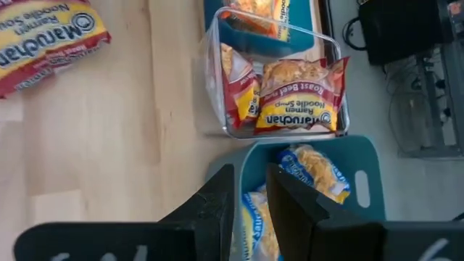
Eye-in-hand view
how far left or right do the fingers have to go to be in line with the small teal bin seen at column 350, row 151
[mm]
Right 192 mm.
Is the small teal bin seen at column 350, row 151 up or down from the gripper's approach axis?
Down.
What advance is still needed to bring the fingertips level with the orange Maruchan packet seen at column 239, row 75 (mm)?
Approximately 205 mm.
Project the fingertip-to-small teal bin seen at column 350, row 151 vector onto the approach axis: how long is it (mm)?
Approximately 264 mm.
